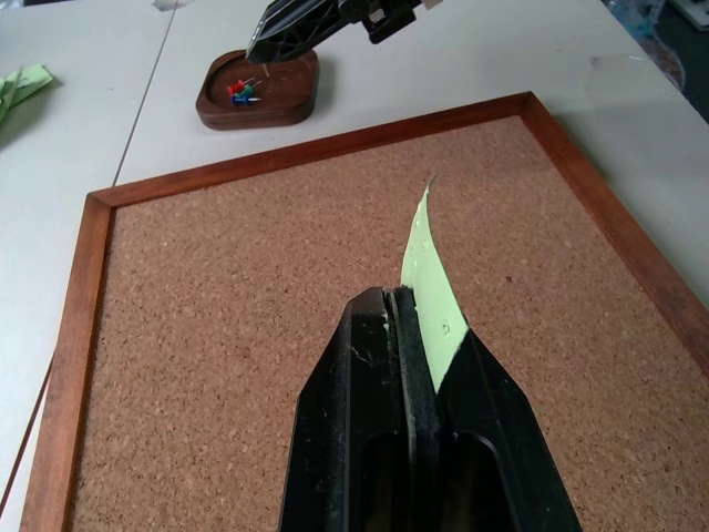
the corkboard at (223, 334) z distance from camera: 21.1 cm
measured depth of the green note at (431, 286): 8.0 cm
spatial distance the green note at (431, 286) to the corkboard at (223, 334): 15.5 cm
